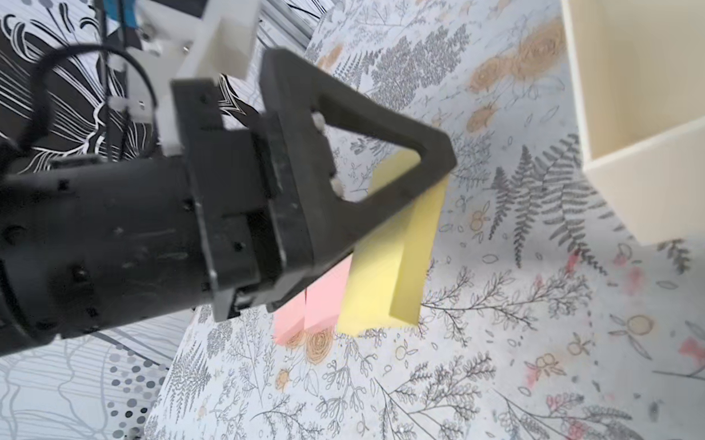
depth at the spot at column 515, row 45 (meters) = 0.296
the spot at column 322, row 343 depth value (meters) = 0.320
estimated depth of the spot at column 287, row 18 (meters) = 0.747
camera range to the spot at column 265, row 143 (meters) = 0.120
depth gap the spot at column 473, row 160 vs the spot at column 448, row 331 (meters) = 0.047
